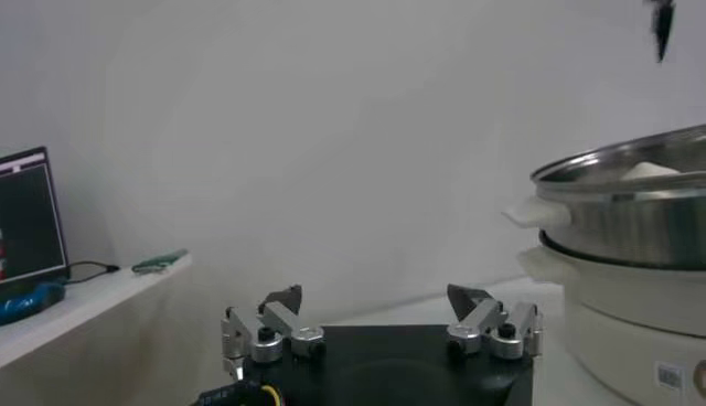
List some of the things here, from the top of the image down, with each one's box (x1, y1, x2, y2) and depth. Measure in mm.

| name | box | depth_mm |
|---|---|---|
| metal steamer pot | [504, 125, 706, 270] | 274 |
| black computer monitor | [0, 147, 69, 290] | 650 |
| white electric cooker | [518, 246, 706, 406] | 308 |
| blue object | [0, 282, 65, 325] | 437 |

